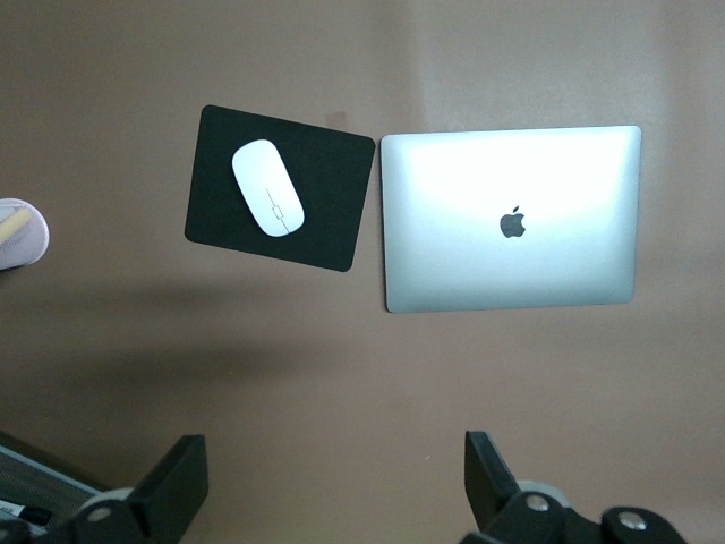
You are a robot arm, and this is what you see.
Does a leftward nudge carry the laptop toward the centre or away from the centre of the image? Toward the centre
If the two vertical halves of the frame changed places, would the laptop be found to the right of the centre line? No
